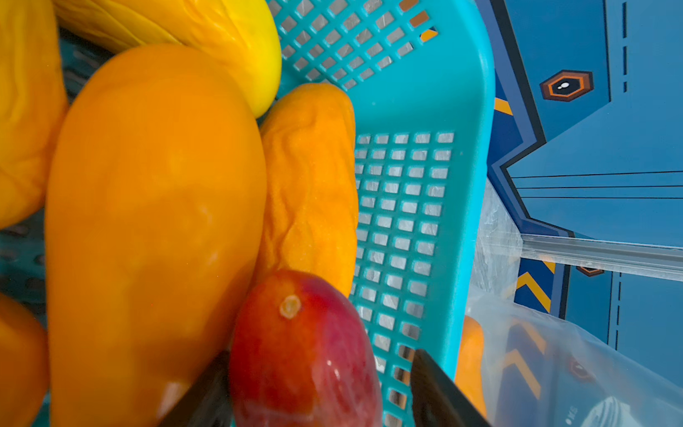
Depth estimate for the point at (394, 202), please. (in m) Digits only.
0.185
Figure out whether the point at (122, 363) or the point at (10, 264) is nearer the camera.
point at (122, 363)
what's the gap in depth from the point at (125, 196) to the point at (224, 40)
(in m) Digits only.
0.037
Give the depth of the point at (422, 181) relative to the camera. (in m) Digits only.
0.170
